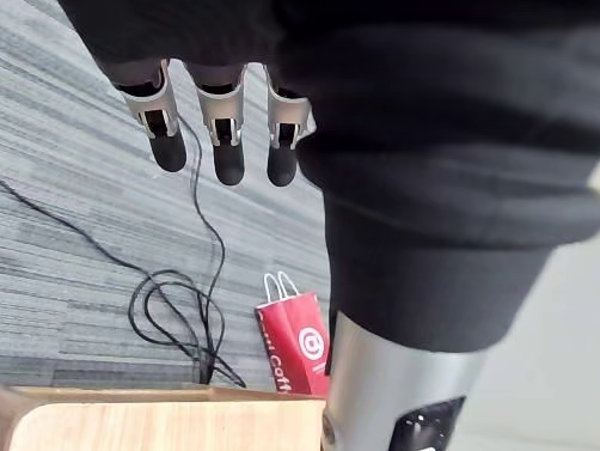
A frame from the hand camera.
Could you estimate how far the point at (x=409, y=227) is from the camera in inches? Leave out the unit. -> 2.4
Is the point at (x=384, y=197) less than 1.4 inches away from where the picture was taken? Return a boolean. -> false
What depth does the camera see the point at (x=165, y=89) at in inches? Leave out the unit. -> 5.1
Looking at this photo, what's the depth of the point at (x=90, y=23) in inches? Leave out the unit. -> 3.1
Report the depth value at the point at (x=267, y=371). Measure in inches. Leave out the unit. -> 32.9
How far would I have to move to get from the point at (x=384, y=197) to the point at (x=433, y=242) in a straight line in inches? Leave out the unit. -> 0.5
Is the point at (x=433, y=242) more distant from the camera than 5 inches? Return a boolean. -> false
